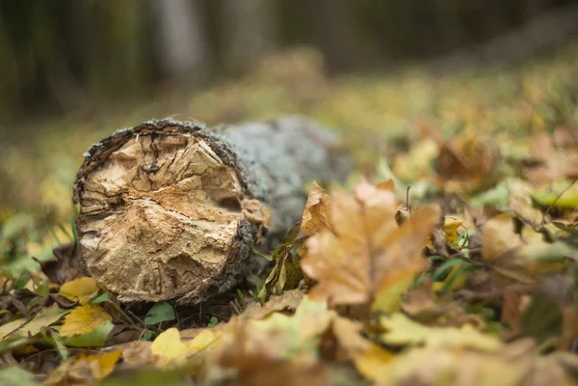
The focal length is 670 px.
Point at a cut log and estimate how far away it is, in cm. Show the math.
Position in the image: (193, 202)
Opposite edges: (79, 246), (335, 146)
Size in the image = √((335 − 79)² + (246 − 146)²) = 275 px
Actual size ≈ 20.6 cm
Depth = focal length × actual size ÷ size in the image = 670 × 20.6 ÷ 275 = 50.2 cm
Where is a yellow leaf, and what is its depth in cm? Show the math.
Position in the image: (366, 247)
Opposite edges: (310, 292), (433, 207)
Size in the image = √((433 − 310)² + (292 − 207)²) = 150 px
Actual size ≈ 8.7 cm
Depth = focal length × actual size ÷ size in the image = 670 × 8.7 ÷ 150 = 38.9 cm
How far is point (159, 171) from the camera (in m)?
0.50
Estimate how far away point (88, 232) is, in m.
0.50
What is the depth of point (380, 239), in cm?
39.0
